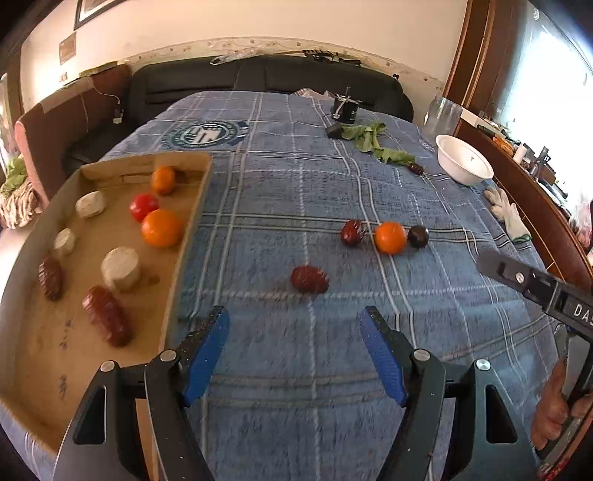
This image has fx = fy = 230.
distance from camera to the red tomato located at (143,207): 17.5 cm
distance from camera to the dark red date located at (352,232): 20.4 cm
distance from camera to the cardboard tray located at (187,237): 14.8 cm
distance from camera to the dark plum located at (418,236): 21.9 cm
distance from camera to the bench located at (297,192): 25.2 cm
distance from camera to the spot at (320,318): 16.1 cm
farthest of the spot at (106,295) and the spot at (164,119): the spot at (164,119)
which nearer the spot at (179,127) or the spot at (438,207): the spot at (438,207)
